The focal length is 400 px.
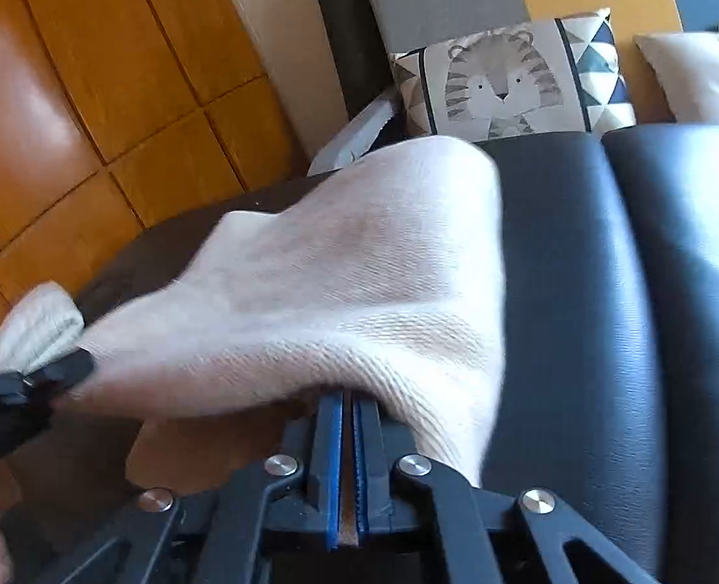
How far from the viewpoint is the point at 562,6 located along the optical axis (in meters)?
0.62

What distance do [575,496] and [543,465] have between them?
2.1 centimetres

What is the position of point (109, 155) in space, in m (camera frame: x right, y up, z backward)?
(-0.570, 0.309, -0.749)

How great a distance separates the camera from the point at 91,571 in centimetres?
4.3

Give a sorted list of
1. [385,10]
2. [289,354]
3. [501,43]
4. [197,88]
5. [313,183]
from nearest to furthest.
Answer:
[289,354] < [313,183] < [501,43] < [385,10] < [197,88]

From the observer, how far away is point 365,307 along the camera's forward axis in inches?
5.90

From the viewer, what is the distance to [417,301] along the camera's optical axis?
145 mm

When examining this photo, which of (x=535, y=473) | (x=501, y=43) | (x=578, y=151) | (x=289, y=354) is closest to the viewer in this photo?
(x=289, y=354)

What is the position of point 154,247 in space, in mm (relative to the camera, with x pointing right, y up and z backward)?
(-342, 73, -606)

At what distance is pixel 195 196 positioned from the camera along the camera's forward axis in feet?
3.23

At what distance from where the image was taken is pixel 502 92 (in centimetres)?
68.5

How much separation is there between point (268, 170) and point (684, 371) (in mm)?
1273

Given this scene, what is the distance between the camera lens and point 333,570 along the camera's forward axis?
0.469 feet

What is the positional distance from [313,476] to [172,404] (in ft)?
0.26

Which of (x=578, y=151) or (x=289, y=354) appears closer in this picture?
(x=289, y=354)

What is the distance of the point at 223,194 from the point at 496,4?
2.876 ft

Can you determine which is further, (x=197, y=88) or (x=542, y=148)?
(x=197, y=88)

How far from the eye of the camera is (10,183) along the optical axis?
21.26 inches

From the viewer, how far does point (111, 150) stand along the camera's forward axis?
75.2 centimetres

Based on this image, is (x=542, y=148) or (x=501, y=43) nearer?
(x=542, y=148)

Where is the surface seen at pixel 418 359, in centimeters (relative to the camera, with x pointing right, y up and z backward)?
(1.8, -2.0, -12.0)

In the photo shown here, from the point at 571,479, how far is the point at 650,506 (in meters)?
0.04

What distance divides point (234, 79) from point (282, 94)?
8.92 inches
